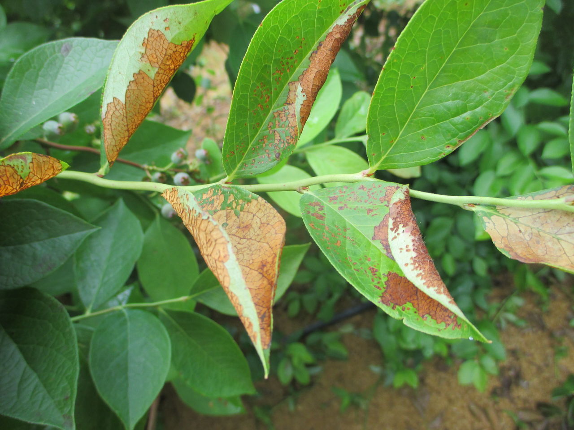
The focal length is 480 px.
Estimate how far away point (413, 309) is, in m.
0.119
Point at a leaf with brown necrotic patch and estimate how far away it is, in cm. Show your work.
Pixel: (237, 251)
Endpoints: (210, 187), (267, 372)
Size in the image = sqrt((267 - 210)**2 + (372 - 187)**2) = 194 px
Actual size ~ 4.7 cm
Depth = focal length * actual size / size in the image = 480 * 4.7 / 194 = 11.6 cm
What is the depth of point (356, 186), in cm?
13.6
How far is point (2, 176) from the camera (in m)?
0.119
